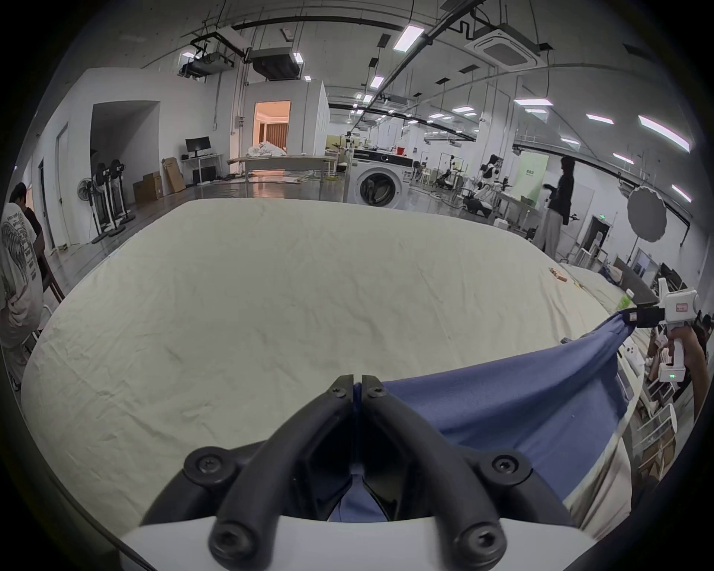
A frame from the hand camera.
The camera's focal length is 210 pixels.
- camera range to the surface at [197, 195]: 311cm.
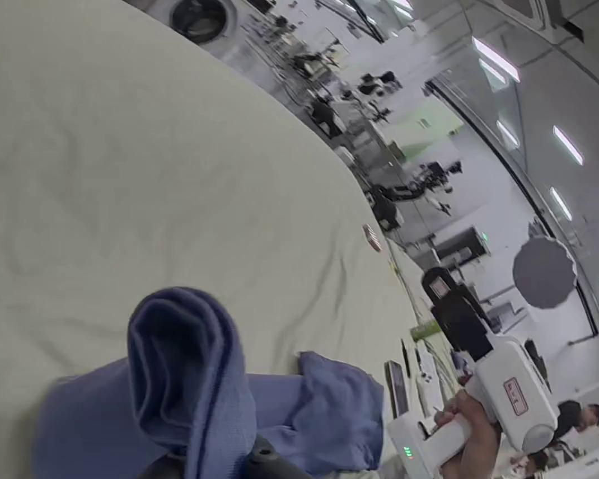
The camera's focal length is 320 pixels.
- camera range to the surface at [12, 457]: 10cm.
